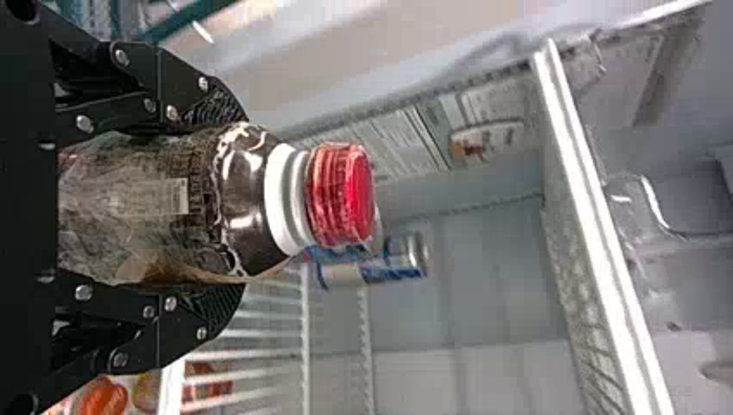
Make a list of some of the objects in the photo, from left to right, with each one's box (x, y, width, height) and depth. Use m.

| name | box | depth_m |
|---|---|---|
| silver blue can | [316, 232, 113, 57] | 0.412 |
| white wire rack | [532, 42, 142, 373] | 0.168 |

